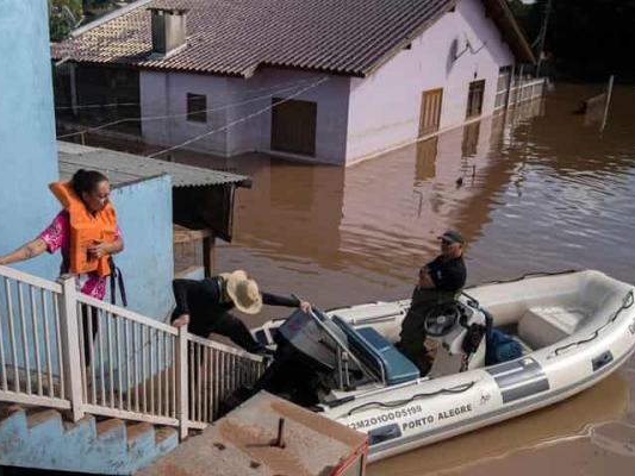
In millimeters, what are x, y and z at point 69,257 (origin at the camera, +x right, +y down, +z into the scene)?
(-1546, 123, 3981)

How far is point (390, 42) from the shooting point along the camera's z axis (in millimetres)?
15767

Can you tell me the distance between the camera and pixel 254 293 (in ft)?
16.8

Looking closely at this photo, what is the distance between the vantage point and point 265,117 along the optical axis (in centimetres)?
1665

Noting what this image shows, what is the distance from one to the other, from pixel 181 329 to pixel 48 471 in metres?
1.88

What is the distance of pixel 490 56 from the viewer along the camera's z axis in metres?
22.1

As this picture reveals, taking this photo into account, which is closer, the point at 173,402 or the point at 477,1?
the point at 173,402

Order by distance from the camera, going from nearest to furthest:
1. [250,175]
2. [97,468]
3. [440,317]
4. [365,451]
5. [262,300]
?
[365,451], [97,468], [262,300], [440,317], [250,175]

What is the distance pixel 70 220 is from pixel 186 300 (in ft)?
4.29

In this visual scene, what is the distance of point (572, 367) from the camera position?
6785 mm

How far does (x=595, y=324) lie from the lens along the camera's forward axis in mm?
7435

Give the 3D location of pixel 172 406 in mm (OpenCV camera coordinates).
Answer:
(-1043, 1210, 4628)

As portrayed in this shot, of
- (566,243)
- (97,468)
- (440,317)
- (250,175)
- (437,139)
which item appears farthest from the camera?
(437,139)

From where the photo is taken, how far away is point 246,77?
597 inches

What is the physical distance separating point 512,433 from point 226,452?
510 cm

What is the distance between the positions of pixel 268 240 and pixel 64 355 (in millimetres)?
7698

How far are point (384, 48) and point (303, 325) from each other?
1146 cm

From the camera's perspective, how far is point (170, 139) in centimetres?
1705

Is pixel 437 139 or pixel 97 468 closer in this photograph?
pixel 97 468

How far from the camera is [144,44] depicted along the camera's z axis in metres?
17.5

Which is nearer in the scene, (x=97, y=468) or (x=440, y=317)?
(x=97, y=468)

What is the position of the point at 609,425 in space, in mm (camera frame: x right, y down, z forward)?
(2972, 1918, 6917)

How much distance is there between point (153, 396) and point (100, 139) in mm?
14444
